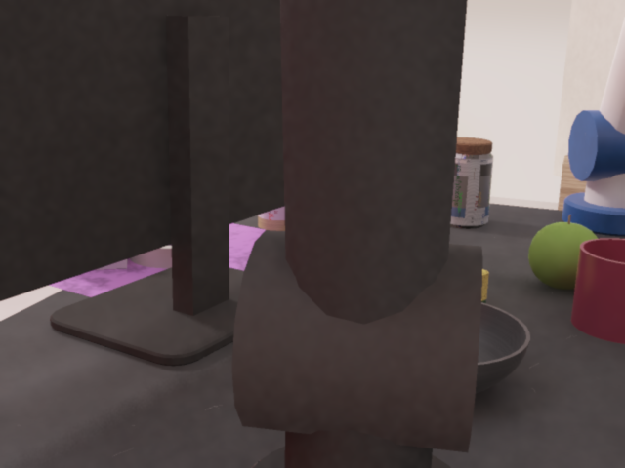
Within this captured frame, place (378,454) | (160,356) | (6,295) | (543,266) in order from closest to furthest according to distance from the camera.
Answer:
(378,454) < (6,295) < (160,356) < (543,266)

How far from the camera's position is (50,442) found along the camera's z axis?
540mm

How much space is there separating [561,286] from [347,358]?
555 millimetres

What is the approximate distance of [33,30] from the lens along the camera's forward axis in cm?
57.0

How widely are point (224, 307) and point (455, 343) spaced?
0.44 meters

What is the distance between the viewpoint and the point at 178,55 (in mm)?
682

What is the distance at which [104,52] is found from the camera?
24.81 inches

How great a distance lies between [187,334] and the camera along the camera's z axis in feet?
2.29

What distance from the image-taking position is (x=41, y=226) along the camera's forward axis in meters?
0.60

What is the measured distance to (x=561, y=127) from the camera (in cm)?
595.7

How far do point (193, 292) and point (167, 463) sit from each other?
0.24 m

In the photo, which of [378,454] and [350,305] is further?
[378,454]

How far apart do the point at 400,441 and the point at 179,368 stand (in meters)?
0.32

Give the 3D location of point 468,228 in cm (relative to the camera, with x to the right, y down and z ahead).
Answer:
(21.7, -0.7, 110.5)

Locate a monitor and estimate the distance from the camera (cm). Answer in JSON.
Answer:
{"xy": [138, 159], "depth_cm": 68.2}

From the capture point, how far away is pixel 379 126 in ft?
1.04

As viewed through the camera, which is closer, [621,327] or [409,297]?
[409,297]

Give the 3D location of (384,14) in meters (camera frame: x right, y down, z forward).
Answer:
(0.027, -0.083, 0.299)
